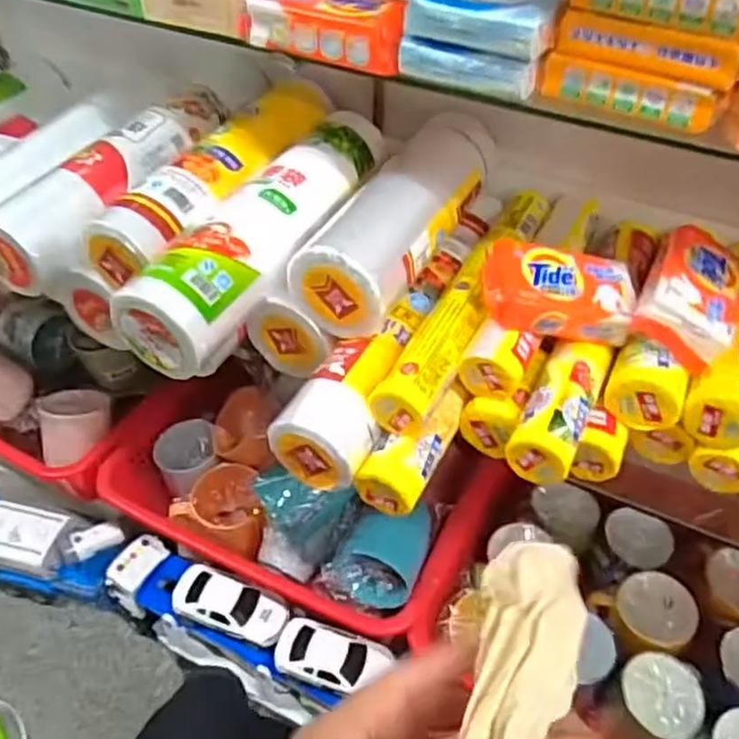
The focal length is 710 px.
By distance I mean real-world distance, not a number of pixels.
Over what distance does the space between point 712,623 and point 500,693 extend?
59.0cm

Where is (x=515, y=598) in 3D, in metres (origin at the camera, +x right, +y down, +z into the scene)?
(0.061, 0.095, 0.299)

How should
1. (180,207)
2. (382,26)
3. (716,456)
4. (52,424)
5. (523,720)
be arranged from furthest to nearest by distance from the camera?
1. (52,424)
2. (180,207)
3. (716,456)
4. (382,26)
5. (523,720)

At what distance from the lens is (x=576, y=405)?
528 millimetres

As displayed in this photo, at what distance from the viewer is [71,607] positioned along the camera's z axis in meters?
1.007

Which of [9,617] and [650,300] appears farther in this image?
[9,617]

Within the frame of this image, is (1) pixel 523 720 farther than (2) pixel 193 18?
No

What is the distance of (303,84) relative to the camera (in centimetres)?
72.4

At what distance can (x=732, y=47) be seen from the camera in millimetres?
402

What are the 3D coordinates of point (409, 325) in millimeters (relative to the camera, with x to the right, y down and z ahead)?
(33, -37, 597)

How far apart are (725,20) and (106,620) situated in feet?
3.239

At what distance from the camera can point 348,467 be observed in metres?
0.532

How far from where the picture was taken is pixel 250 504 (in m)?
0.879

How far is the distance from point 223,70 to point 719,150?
0.551 metres

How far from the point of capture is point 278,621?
2.731ft

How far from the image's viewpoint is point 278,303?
594 millimetres

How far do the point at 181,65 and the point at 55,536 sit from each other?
2.065 ft

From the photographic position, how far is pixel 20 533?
0.979 meters

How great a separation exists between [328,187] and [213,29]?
6.01 inches

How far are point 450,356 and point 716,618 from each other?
1.651ft

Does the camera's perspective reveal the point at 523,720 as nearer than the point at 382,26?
Yes

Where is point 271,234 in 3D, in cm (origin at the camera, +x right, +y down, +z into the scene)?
(-7.9, -11.0, 58.0)

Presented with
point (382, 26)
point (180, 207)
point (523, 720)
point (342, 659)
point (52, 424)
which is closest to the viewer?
point (523, 720)
